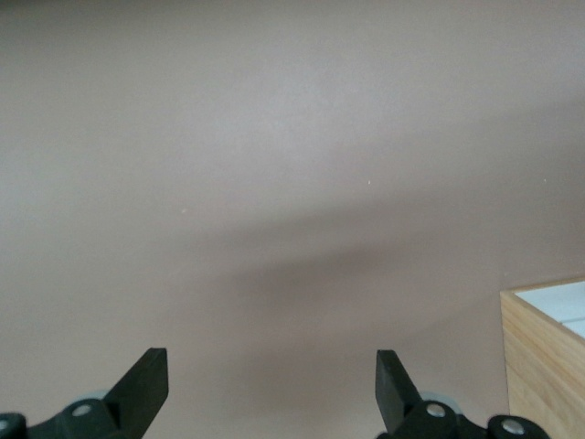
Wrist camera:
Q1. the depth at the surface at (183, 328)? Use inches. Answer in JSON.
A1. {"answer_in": 21.7}

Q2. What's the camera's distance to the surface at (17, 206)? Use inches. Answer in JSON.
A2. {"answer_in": 20.3}

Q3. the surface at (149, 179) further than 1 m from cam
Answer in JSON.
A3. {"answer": false}

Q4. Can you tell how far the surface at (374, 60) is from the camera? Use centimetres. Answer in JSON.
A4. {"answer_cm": 47.5}

